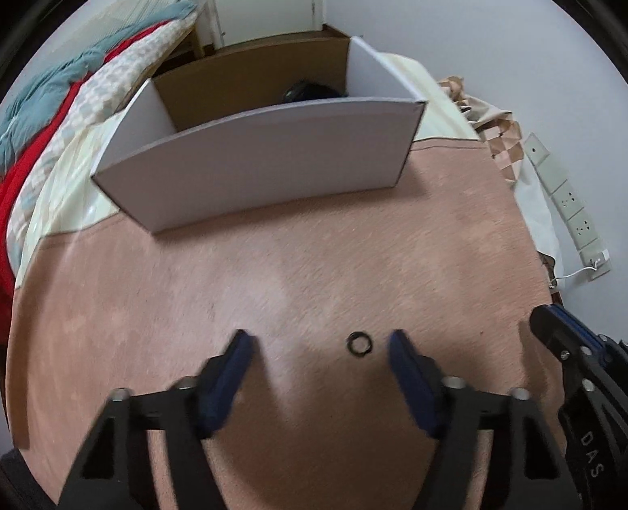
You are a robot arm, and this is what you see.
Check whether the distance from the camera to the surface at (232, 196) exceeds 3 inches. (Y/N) Y
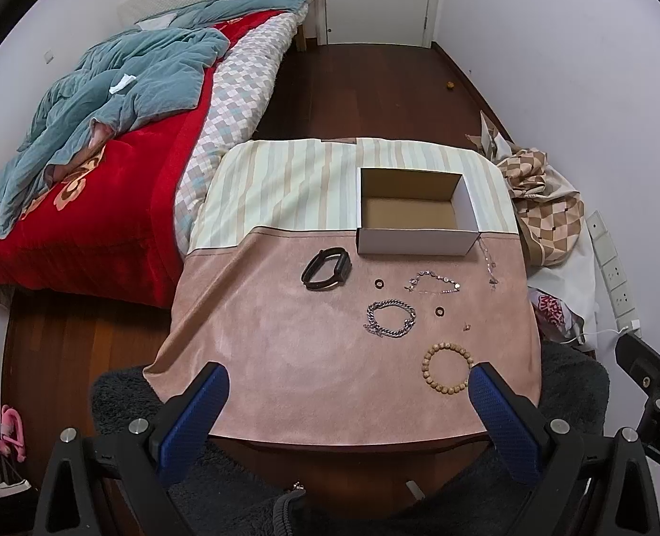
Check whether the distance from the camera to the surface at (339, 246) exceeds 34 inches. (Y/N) N
